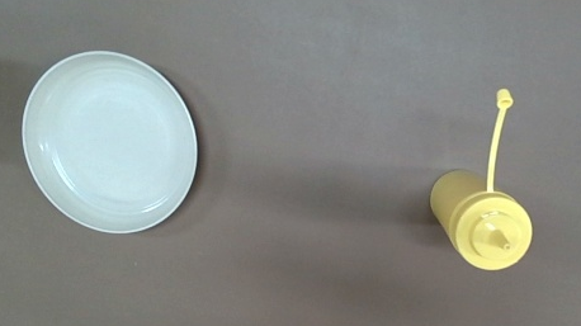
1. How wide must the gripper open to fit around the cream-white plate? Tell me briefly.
I'd estimate 19.6 cm.
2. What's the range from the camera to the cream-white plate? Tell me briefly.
Its depth is about 55.0 cm.
